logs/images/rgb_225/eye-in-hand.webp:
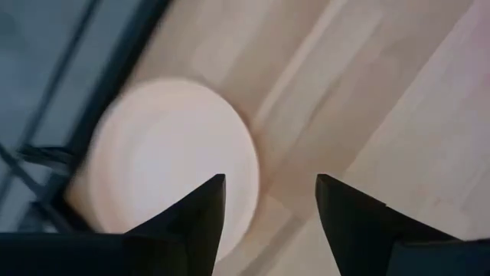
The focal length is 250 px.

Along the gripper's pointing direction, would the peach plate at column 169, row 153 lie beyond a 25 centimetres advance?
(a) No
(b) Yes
(a)
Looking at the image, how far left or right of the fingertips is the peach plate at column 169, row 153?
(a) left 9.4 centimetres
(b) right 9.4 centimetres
(a)
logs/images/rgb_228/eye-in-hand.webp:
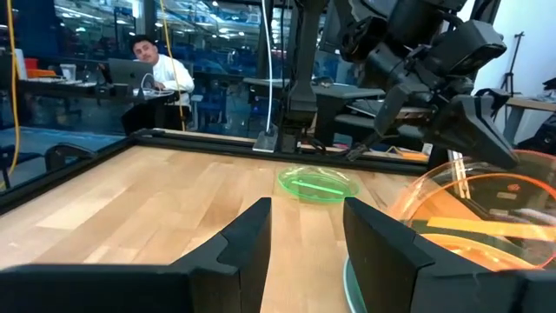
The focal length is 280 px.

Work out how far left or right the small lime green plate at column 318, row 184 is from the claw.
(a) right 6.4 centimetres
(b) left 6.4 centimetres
(a)
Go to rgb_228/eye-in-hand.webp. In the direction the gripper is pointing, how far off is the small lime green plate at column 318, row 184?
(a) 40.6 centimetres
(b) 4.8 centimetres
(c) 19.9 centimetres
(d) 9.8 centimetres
(a)
